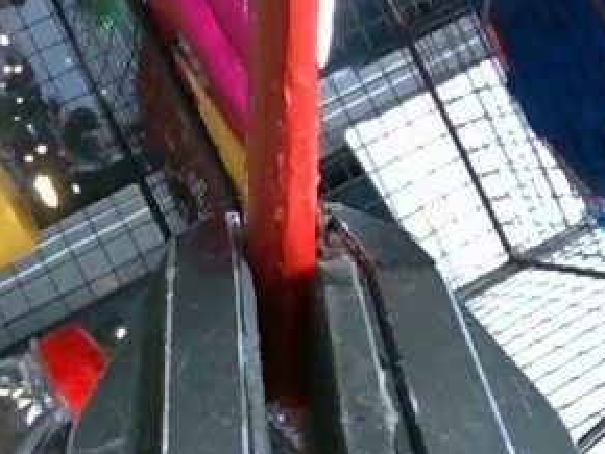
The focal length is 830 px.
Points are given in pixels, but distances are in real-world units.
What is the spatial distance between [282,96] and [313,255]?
0.018 metres

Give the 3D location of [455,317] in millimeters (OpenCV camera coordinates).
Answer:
(14, 8, 78)

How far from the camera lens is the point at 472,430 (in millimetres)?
68

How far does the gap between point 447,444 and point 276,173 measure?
27 mm

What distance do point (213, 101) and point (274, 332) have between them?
8.3 cm

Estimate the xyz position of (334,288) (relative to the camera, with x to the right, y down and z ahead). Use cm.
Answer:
(0.3, 0.6, 8.1)

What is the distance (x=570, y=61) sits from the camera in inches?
11.65

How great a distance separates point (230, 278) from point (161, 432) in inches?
0.74

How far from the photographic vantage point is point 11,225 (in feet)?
0.731

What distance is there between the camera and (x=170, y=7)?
155 mm

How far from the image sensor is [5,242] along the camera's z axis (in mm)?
223

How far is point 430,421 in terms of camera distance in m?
0.068

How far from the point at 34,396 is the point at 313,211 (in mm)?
198

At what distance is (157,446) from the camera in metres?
0.064

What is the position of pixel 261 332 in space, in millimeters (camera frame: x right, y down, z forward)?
(-4, 10, 84)

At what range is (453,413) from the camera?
0.069 metres

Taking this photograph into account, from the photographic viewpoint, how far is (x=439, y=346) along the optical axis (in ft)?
0.243
